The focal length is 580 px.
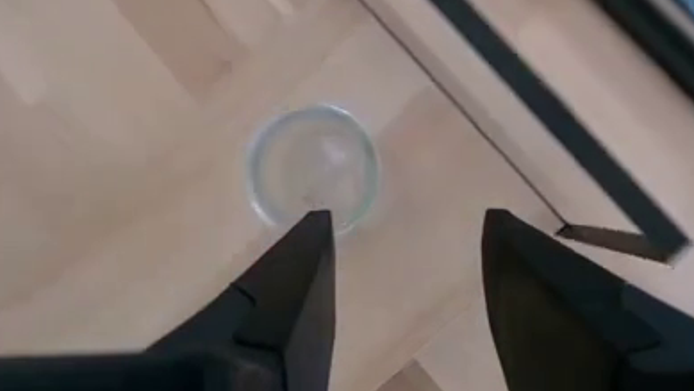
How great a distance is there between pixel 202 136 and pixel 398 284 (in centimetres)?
14.7

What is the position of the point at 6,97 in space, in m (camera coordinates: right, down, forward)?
(-0.244, -0.070, 0.406)

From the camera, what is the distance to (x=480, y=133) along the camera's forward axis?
33.5 centimetres

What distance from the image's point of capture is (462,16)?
0.208 metres

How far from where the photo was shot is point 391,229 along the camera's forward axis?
34.1 cm

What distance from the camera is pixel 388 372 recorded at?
342 mm

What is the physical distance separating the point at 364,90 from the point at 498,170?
91 mm

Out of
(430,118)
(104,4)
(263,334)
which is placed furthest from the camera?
(104,4)

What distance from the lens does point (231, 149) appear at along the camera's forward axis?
34.9cm

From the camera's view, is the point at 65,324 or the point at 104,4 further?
the point at 104,4

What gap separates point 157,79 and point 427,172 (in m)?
0.199

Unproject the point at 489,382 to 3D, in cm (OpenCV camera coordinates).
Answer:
(9.1, 11.8, 38.0)

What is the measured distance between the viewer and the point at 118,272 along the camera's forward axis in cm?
35.4

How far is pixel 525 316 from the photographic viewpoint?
0.282 ft

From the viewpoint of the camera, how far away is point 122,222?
354 mm

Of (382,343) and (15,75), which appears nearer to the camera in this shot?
(382,343)

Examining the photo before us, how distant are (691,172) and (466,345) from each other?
0.181 meters

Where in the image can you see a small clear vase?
(309, 165)
